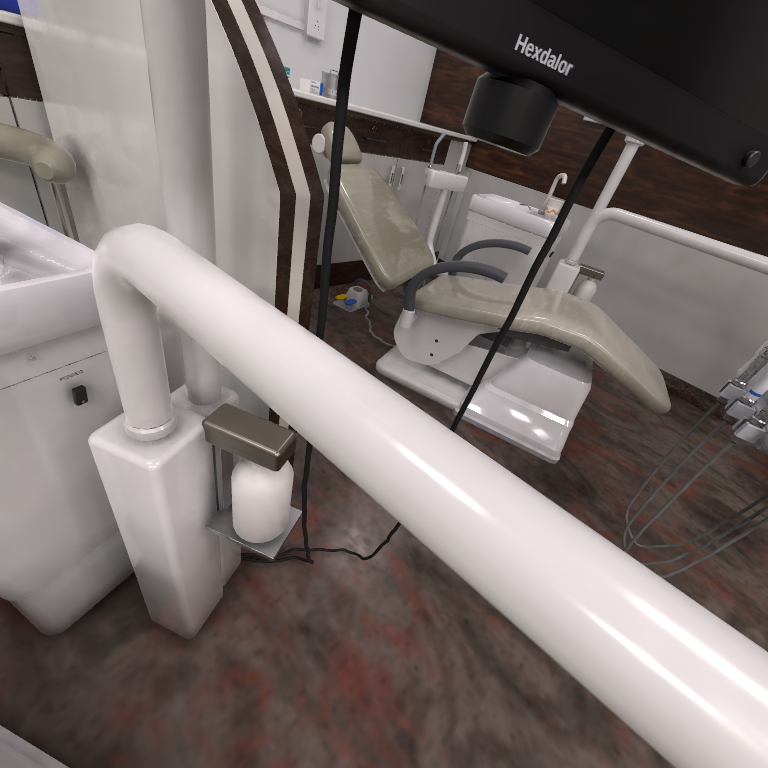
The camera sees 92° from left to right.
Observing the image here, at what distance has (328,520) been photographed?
103.3 centimetres

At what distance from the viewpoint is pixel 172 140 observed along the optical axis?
35.3cm

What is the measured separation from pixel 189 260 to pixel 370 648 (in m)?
0.873

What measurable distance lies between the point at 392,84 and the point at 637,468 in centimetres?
262.1

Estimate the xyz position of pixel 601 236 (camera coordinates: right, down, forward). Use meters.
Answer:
(1.266, -0.859, 2.153)

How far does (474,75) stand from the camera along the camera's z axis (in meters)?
2.349

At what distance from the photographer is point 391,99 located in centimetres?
243.0

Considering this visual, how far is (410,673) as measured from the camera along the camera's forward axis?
79.2cm

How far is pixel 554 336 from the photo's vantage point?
1.276 metres

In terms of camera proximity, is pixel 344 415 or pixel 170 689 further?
pixel 170 689

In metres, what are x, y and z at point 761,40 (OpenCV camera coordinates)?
(0.209, -0.190, 0.205)

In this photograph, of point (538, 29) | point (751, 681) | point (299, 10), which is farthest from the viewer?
point (299, 10)

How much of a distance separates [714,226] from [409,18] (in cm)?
239.3

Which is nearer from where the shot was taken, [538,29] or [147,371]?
[538,29]

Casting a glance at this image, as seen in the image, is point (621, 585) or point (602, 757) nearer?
point (621, 585)

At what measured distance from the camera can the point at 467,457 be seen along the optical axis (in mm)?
165

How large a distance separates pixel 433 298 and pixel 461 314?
0.131m

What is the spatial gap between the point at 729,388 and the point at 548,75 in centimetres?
85.5

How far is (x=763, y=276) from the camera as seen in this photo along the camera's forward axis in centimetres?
175.9

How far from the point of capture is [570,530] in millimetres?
145

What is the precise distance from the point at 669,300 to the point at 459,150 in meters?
1.573

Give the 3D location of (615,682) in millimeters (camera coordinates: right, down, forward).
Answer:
(78, 101, 125)

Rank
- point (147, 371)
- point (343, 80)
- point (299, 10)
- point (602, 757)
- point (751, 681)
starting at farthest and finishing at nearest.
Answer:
1. point (299, 10)
2. point (602, 757)
3. point (147, 371)
4. point (343, 80)
5. point (751, 681)
